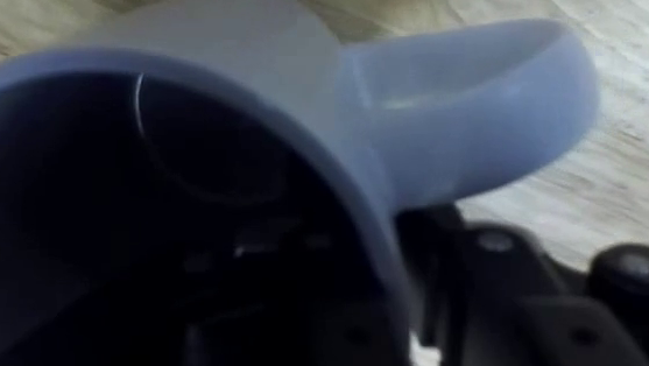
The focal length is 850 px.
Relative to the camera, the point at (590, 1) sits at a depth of 234 millimeters.
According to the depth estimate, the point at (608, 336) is 105 millimeters from the camera.
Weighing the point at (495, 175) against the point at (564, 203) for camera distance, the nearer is the point at (495, 175).
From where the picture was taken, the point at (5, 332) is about 168 millimeters away.
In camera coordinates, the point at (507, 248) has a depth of 132 millimeters.
